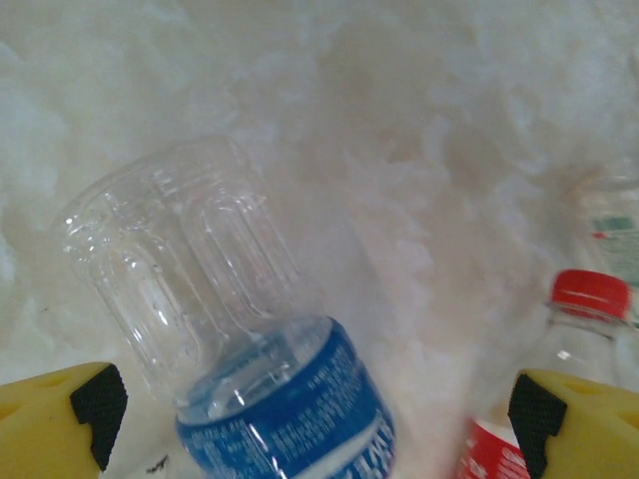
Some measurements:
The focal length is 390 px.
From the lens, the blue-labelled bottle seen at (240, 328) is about 16.6cm away.
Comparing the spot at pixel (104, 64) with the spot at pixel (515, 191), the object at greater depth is the spot at pixel (515, 191).
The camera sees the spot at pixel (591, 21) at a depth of 23.4cm.
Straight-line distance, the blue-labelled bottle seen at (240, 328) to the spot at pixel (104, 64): 12.1cm.
